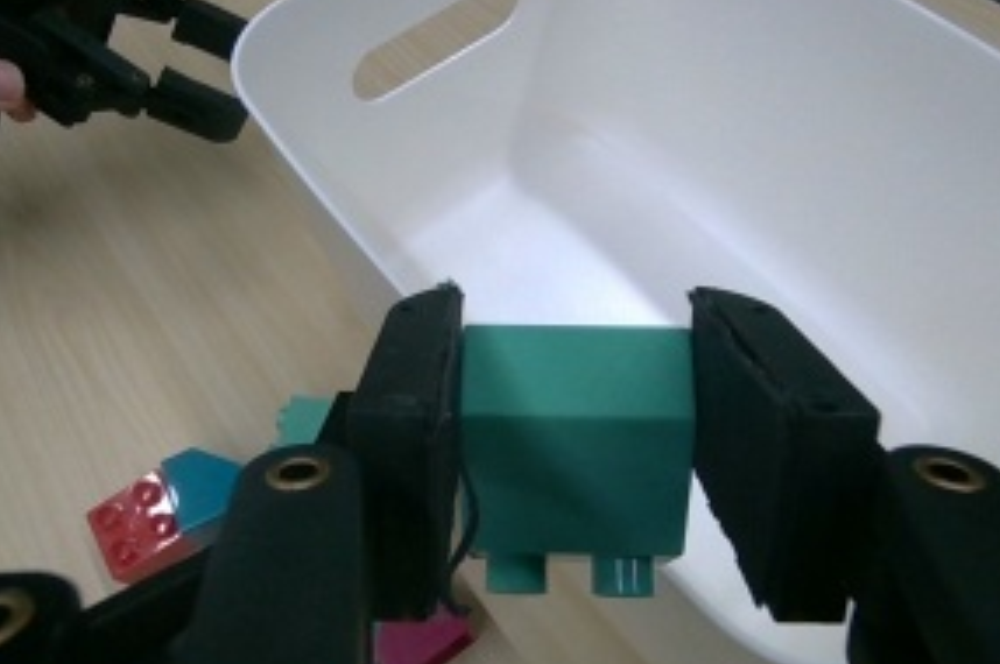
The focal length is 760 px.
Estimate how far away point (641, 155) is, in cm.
38.0
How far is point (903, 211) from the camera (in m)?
0.283
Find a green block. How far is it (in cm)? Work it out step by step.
Location: (575, 449)
Opposite edges: (578, 326), (578, 553)
Size in pixels = 553 - 326 = 227 px
Actual size ≈ 2.9 cm
Distance from the camera = focal length * actual size / size in pixels = 760 * 2.9 / 227 = 9.7 cm
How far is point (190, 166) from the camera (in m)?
0.413
